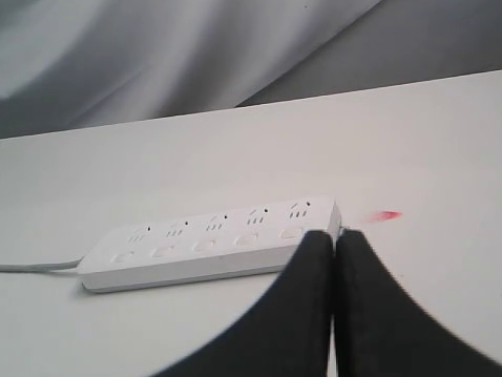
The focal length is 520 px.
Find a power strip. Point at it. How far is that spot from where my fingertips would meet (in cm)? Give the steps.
Where the fingertips would meet: at (333, 294), depth ~ 12.0 cm
Power strip: at (203, 247), depth ~ 45.0 cm
Ahead = object depth - fingertip depth = 45.0 - 12.0 = 33.0 cm
Right of the fingertips ~ -10.9 cm
Down from the fingertips ~ 5.1 cm
Distance = sqrt(ahead**2 + right**2 + down**2) = sqrt(33.0**2 + (-10.9)**2 + 5.1**2) = 35.1 cm
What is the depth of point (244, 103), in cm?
101.7
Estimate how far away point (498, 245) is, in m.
0.386
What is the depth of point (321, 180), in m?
0.545
